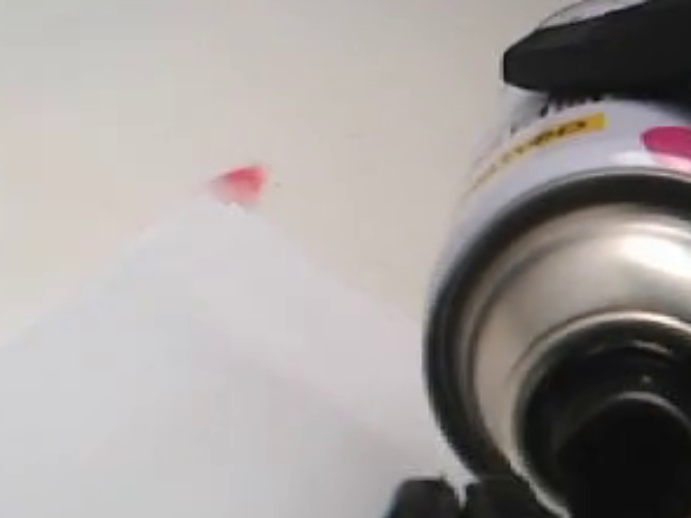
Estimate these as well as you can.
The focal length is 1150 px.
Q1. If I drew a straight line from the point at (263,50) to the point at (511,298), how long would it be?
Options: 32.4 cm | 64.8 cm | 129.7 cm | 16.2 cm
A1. 32.4 cm

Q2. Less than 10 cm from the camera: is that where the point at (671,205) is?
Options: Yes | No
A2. No

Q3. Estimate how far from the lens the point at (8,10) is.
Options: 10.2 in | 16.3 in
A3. 16.3 in

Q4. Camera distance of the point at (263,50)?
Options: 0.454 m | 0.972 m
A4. 0.454 m

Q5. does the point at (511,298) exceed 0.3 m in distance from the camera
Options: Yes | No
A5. No

